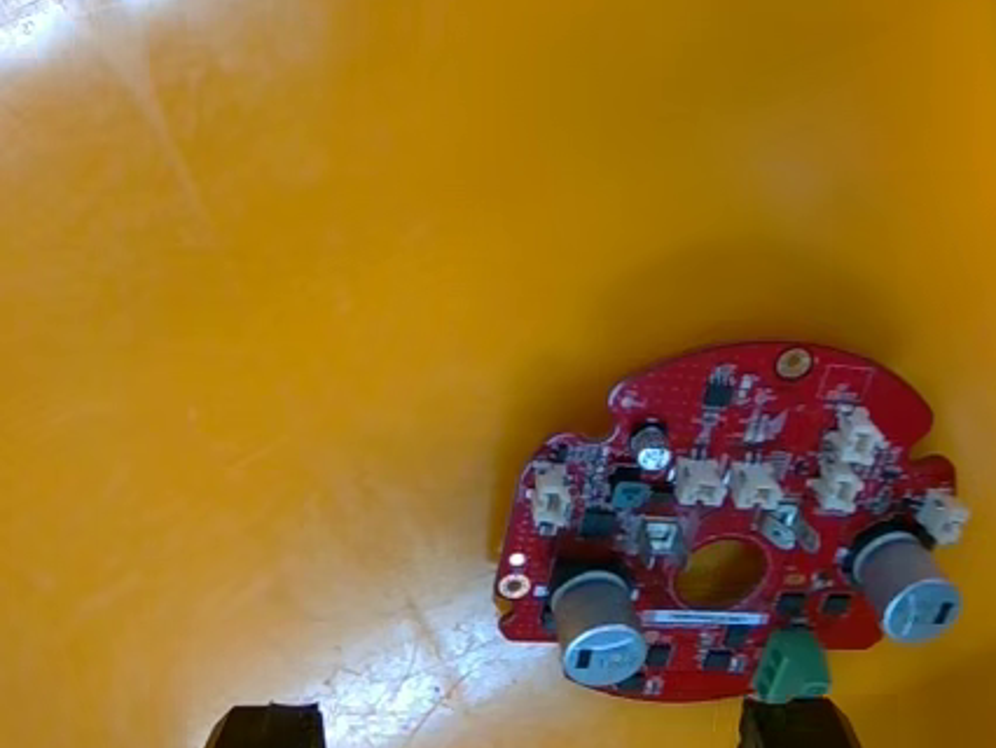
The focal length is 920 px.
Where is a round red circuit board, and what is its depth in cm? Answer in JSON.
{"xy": [728, 520], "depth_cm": 18.0}
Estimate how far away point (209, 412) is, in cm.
16.7
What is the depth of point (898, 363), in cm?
18.8
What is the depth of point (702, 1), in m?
0.16
